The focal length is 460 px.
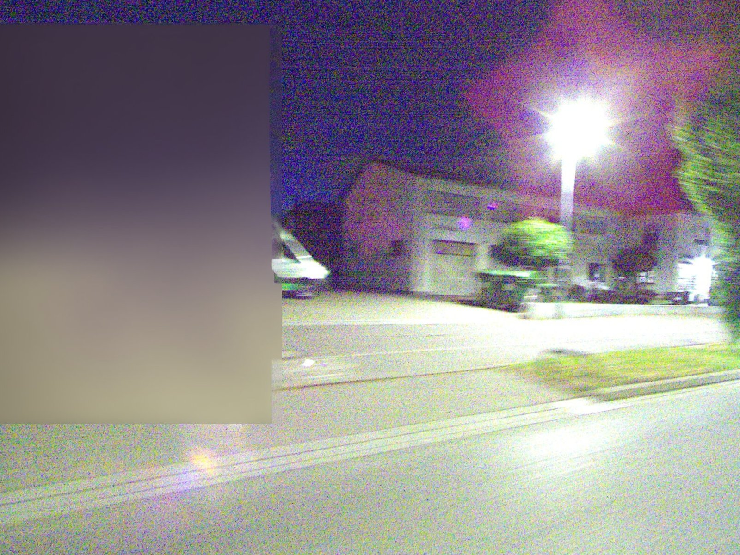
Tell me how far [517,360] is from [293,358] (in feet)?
11.8

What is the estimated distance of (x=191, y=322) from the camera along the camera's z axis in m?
9.97

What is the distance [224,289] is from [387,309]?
692 cm

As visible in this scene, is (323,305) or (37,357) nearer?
(37,357)

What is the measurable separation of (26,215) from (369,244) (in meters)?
20.2

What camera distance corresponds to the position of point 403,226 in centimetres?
2463

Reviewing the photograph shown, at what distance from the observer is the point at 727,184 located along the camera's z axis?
27.7ft

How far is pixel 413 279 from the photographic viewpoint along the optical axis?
23.8m

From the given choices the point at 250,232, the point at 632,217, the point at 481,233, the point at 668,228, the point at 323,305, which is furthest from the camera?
the point at 632,217

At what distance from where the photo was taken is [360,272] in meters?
29.6

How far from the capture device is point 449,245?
25.0 meters

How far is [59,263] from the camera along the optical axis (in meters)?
9.24

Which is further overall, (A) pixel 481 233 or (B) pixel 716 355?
(A) pixel 481 233

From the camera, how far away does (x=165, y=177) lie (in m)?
47.1

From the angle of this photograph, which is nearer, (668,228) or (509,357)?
(509,357)

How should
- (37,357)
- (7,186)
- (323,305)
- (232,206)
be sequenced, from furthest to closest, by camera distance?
(232,206), (323,305), (7,186), (37,357)

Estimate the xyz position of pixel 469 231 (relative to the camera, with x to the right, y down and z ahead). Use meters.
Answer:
(5.59, -2.46, 25.16)

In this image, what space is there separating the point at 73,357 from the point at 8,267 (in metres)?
3.50

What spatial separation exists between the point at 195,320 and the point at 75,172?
4140 cm

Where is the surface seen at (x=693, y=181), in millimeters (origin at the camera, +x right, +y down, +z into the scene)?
(6991, -2002, 9372)

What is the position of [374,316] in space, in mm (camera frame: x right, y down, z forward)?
(133, 1002, 12343)

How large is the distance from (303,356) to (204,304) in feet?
20.4

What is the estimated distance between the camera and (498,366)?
23.3 ft
